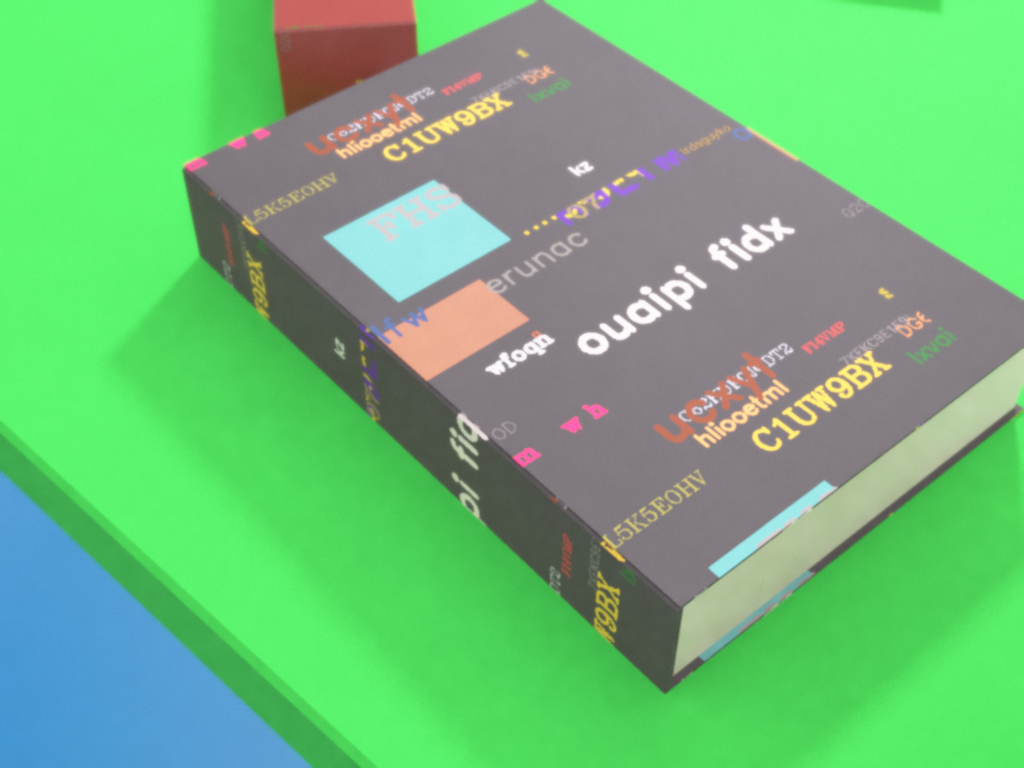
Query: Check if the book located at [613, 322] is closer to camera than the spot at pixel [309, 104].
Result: Yes.
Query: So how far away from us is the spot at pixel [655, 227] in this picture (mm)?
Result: I'd estimate 399mm.
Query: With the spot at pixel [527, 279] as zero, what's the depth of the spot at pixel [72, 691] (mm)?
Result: by 748mm
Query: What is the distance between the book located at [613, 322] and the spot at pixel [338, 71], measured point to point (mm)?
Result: Roughly 154mm in a straight line.
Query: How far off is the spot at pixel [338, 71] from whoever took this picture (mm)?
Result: Around 471mm.
